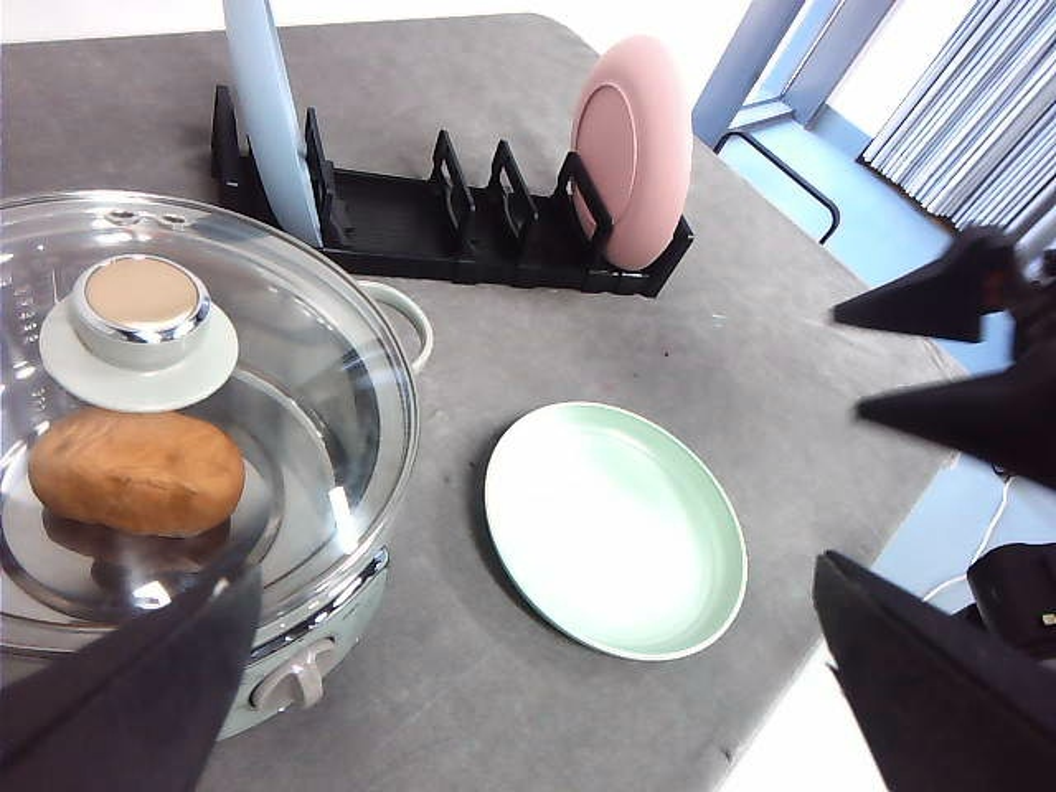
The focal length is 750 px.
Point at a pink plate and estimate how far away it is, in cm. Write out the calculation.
Location: (629, 149)
Edges: (631, 37), (631, 271)
Size in pixels = 271 - 37 = 234 px
Actual size ≈ 19.7 cm
Distance = focal length * actual size / size in pixels = 750 * 19.7 / 234 = 63.1 cm
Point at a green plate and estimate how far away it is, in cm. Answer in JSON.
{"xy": [612, 530], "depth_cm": 55.6}
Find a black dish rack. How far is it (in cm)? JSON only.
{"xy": [446, 221], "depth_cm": 68.8}
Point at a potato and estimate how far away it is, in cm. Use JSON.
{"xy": [136, 469], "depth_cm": 34.4}
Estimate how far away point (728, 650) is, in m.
0.528
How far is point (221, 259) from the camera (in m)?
0.406
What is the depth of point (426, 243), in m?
0.669
